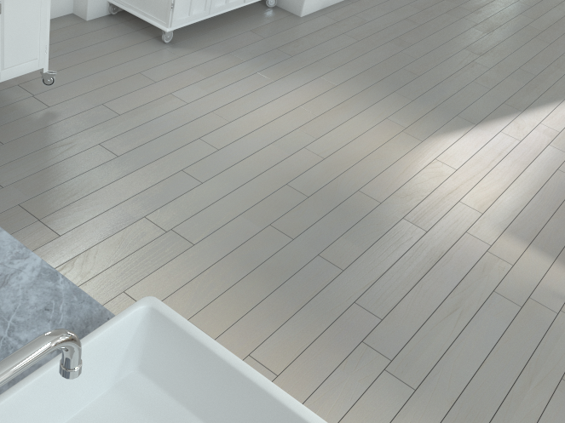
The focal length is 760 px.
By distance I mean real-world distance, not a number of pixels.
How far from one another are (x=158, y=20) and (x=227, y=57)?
47 cm

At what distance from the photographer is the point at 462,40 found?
5.60 metres

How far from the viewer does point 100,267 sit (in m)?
2.91

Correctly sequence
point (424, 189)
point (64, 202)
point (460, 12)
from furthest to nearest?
1. point (460, 12)
2. point (424, 189)
3. point (64, 202)

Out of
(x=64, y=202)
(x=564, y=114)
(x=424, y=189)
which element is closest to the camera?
(x=64, y=202)

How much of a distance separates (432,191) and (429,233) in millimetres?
370

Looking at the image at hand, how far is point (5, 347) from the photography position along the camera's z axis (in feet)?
4.35

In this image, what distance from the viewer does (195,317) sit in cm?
282

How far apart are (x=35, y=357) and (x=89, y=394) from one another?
72 cm

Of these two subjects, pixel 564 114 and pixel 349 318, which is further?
pixel 564 114

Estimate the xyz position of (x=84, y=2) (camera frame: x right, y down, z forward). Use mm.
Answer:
(-1215, -1290, 4537)

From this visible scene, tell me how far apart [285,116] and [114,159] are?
42.5 inches

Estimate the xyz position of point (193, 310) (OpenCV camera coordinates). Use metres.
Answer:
(-0.34, 0.37, 2.85)

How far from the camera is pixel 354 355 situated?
2.85 m

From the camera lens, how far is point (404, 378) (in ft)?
9.24

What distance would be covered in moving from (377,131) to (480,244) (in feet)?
3.18

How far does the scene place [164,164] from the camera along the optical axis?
3.55 meters

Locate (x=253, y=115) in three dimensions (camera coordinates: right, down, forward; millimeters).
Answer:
(-158, -525, 4097)

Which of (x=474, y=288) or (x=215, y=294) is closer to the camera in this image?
(x=215, y=294)

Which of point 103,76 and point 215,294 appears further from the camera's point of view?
point 103,76

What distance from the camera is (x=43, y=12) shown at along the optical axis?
3371mm

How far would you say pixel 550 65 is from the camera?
555cm

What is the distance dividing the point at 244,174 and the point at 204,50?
1.29 metres
